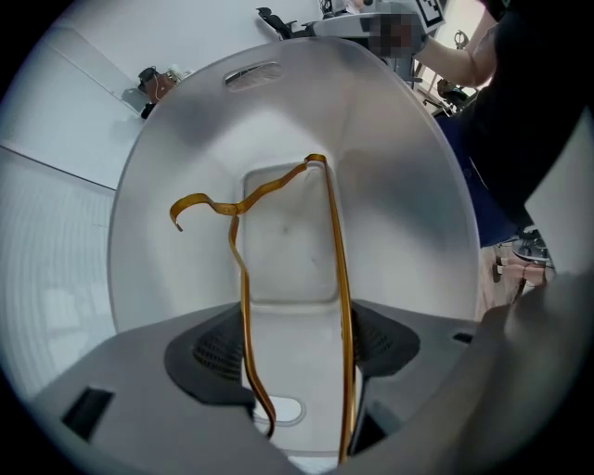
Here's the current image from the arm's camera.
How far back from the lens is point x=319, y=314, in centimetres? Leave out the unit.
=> 25.6
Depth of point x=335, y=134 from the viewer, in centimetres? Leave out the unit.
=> 29.7
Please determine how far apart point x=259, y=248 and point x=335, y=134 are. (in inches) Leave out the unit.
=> 12.9
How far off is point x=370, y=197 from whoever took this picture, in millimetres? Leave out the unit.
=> 270
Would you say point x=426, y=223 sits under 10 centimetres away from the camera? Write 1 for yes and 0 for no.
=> 0
